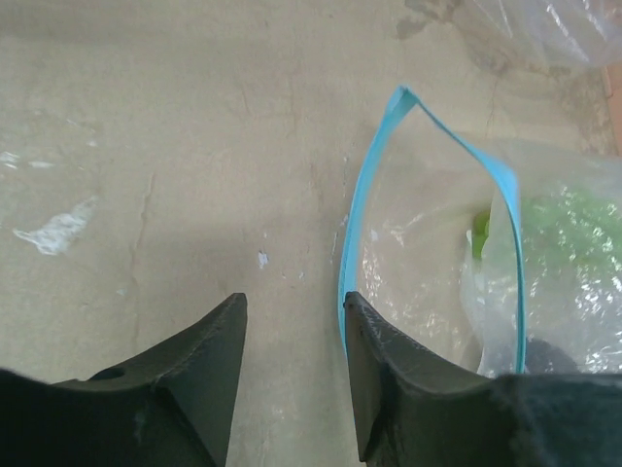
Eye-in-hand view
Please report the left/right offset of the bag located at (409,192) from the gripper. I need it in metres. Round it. 0.07 meters right
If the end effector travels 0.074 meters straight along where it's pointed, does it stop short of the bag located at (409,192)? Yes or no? Yes
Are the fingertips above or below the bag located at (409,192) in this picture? Below
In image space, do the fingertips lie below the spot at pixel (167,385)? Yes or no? No
